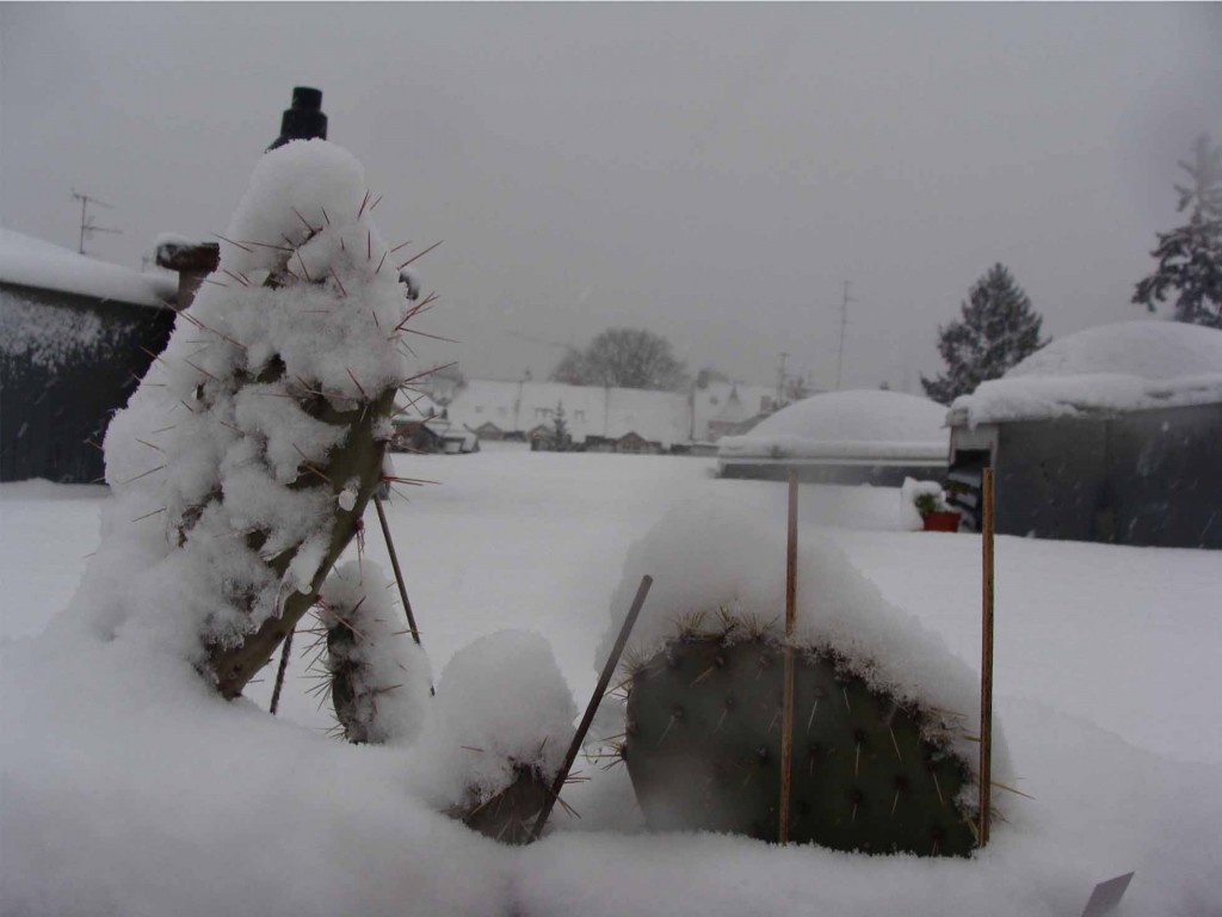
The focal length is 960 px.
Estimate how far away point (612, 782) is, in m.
0.503
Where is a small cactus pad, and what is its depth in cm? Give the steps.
Position in the image: (831, 762)
Edge pixels: (628, 703), (966, 816)
Size in the image = √((966 − 628)² + (816 − 703)²) = 356 px
Real size ≈ 16.3 cm
Depth = focal length × real size / size in the image = 960 × 16.3 / 356 = 44.0 cm
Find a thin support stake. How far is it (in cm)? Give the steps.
Position in the image: (987, 663)
Edge pixels: (983, 843), (987, 468)
Size in the image = √((987 − 983)² + (843 − 468)²) = 375 px
Real size ≈ 16.6 cm
Depth = focal length × real size / size in the image = 960 × 16.6 / 375 = 42.5 cm
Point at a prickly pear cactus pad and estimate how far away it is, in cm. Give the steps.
Position in the image: (259, 424)
Edge pixels: (181, 650), (347, 155)
Size in the image = √((347 − 181)² + (650 − 155)²) = 522 px
Real size ≈ 24.5 cm
Depth = focal length × real size / size in the image = 960 × 24.5 / 522 = 45.1 cm
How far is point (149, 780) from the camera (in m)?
0.393
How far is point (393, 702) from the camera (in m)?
0.519
